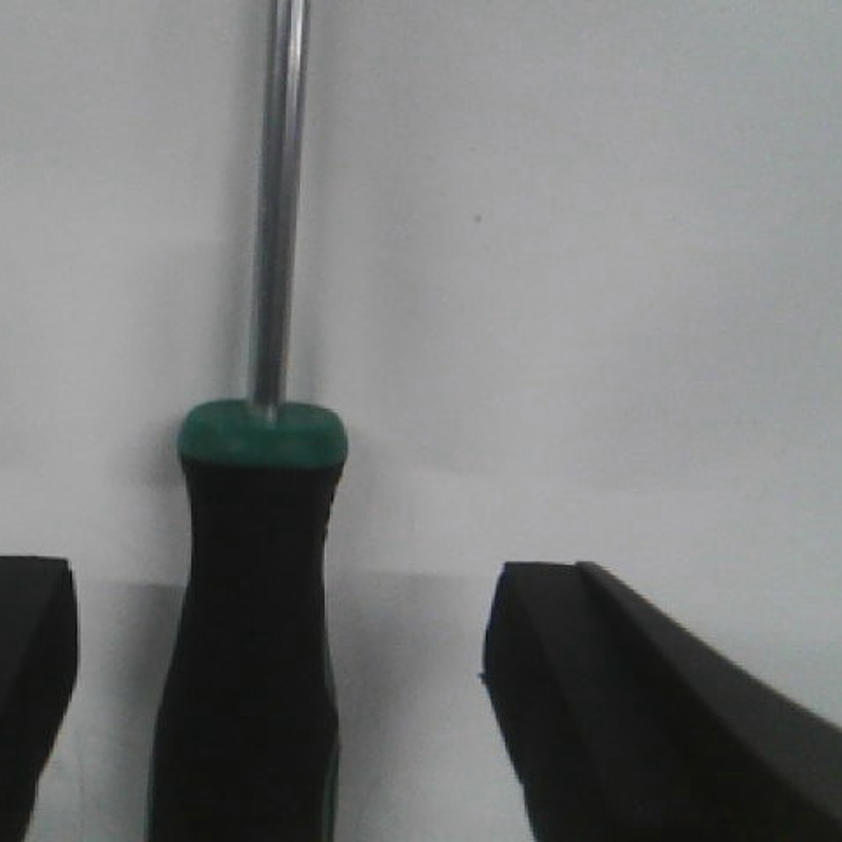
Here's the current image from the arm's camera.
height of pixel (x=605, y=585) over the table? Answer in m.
around 0.054 m
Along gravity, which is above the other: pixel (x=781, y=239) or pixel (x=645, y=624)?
pixel (x=645, y=624)
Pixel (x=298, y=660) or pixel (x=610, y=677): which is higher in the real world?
pixel (x=610, y=677)
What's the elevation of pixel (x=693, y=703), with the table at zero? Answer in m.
around 0.077 m
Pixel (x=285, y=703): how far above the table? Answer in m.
around 0.023 m
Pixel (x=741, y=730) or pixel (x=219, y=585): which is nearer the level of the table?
pixel (x=219, y=585)
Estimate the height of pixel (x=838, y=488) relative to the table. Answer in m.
around 0.000 m
